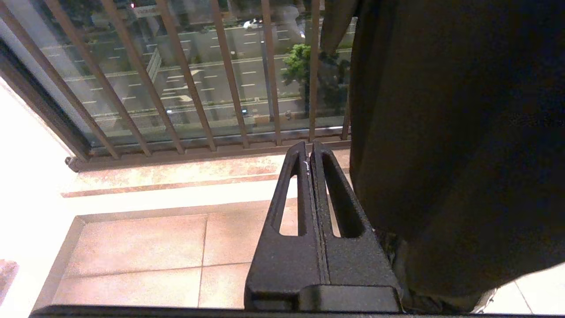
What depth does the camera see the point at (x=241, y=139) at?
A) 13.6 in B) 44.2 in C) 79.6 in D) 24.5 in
B) 44.2 in

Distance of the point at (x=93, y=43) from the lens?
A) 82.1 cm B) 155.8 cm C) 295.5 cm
A) 82.1 cm

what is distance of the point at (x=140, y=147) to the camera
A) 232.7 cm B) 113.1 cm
B) 113.1 cm

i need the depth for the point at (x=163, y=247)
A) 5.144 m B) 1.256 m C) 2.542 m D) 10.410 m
B) 1.256 m

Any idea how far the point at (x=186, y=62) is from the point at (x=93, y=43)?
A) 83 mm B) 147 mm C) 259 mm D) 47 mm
C) 259 mm

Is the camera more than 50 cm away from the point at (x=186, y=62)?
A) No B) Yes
B) Yes

